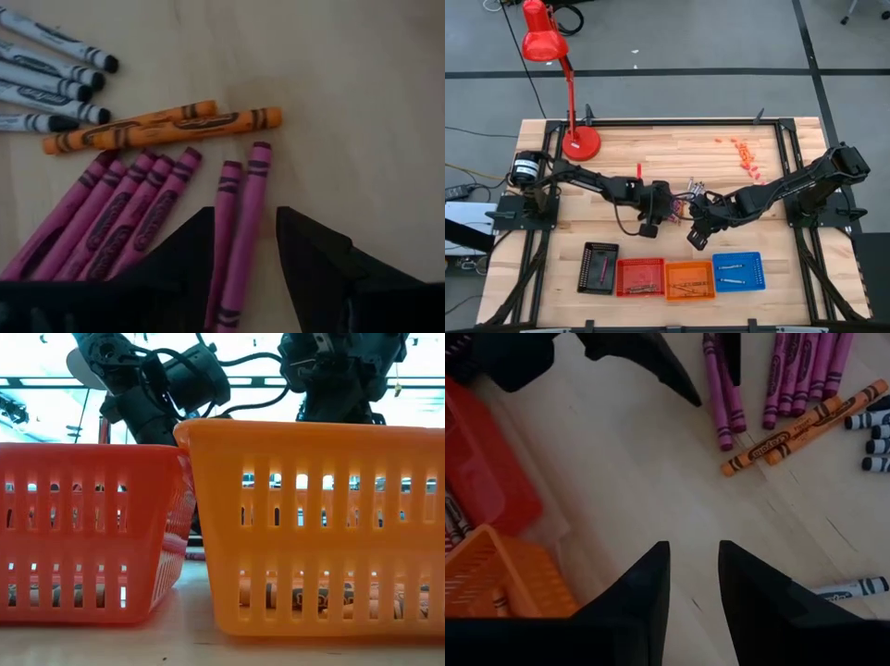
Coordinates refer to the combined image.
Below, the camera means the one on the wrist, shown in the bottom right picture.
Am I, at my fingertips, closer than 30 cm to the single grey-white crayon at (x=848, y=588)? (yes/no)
Yes.
